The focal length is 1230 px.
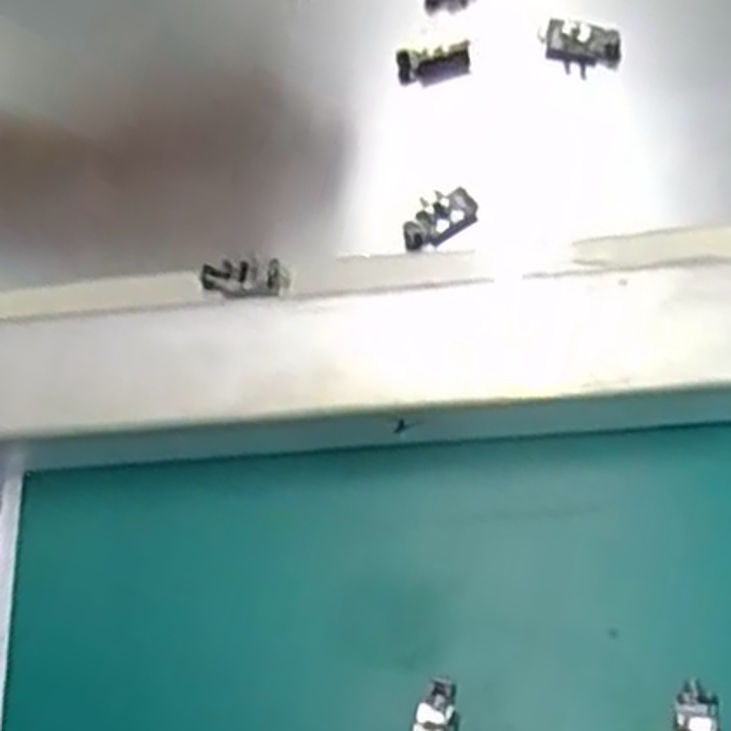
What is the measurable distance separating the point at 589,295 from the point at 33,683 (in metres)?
0.192

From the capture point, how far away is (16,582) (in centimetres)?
35.3

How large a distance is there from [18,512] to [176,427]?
0.189 feet

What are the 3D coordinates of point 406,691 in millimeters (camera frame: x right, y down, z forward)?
(11, 88, 327)

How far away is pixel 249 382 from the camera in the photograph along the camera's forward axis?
1.109ft

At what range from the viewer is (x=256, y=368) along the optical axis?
13.36 inches

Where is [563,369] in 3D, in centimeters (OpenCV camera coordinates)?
(5.2, 0.1, 32.1)

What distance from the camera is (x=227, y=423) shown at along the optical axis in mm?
335

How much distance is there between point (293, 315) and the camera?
1.131 feet

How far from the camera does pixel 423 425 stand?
0.333m

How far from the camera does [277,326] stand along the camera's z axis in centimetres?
34.4

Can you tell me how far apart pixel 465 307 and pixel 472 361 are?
17 mm

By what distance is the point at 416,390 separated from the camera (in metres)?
0.330

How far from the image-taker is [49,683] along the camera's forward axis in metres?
0.354

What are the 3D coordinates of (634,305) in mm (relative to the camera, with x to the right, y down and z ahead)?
(72, -16, 328)
